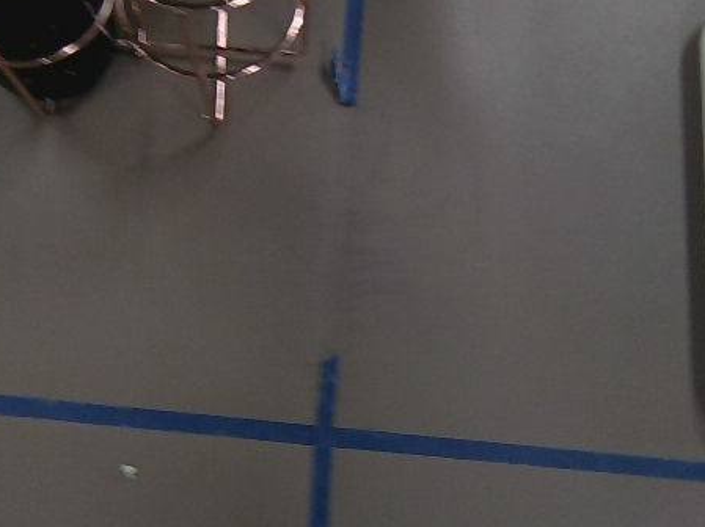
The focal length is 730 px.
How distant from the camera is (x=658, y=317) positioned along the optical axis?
39.3cm

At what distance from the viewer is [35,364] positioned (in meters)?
0.35

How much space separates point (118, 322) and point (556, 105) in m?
0.26

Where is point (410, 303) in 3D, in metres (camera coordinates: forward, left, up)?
(0.380, -0.030, -0.021)

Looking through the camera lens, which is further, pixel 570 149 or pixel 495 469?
pixel 570 149

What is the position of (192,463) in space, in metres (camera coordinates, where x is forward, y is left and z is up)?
(0.351, 0.077, -0.097)

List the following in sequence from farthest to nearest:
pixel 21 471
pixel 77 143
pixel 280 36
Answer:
pixel 280 36, pixel 77 143, pixel 21 471

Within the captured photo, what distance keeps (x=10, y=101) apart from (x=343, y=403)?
234 mm

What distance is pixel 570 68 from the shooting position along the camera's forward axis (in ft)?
1.37

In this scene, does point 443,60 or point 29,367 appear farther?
point 443,60

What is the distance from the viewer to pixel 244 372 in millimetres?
363

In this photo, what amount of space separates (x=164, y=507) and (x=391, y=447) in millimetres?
113

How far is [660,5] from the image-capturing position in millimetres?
433

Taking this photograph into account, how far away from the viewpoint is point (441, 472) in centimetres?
36.4

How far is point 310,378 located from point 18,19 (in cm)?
20.9

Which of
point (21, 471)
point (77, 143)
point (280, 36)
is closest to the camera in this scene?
point (21, 471)

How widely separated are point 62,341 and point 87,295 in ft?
0.08

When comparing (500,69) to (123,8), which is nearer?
(123,8)

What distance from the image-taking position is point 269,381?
36.3 centimetres

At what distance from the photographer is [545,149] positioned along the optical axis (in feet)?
1.33

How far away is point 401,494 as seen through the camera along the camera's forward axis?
0.36 m

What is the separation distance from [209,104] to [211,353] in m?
0.13

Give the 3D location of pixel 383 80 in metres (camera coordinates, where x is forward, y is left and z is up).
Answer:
(0.403, -0.017, 0.101)
